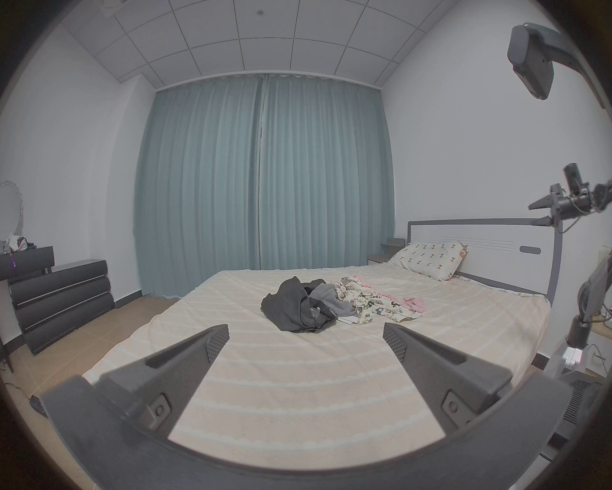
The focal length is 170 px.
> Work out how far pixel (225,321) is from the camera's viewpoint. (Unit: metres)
It's roughly 0.593 metres from the lens.
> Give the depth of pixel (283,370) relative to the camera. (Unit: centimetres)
36.2 centimetres.
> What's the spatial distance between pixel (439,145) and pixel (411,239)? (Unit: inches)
It's about 39.0 inches.
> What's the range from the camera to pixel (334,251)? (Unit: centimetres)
The depth is 187.2 centimetres.
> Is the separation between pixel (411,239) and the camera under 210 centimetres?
Yes.
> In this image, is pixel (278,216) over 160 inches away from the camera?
No.
